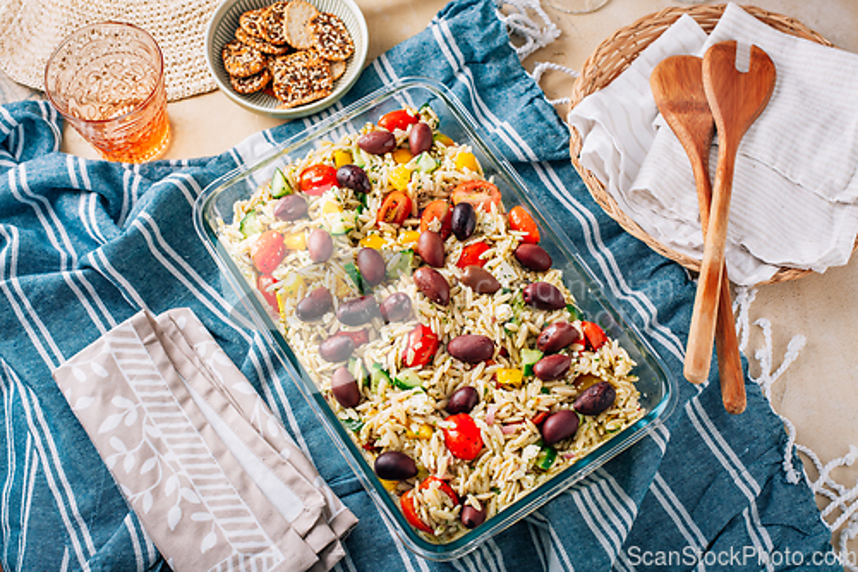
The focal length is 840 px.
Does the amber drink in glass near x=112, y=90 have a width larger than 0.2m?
no
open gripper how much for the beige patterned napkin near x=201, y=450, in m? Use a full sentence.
The beige patterned napkin near x=201, y=450 has a width of 0.114m.
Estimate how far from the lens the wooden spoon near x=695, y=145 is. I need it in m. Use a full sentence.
The z-distance from the camera to the wooden spoon near x=695, y=145 is 0.616m.
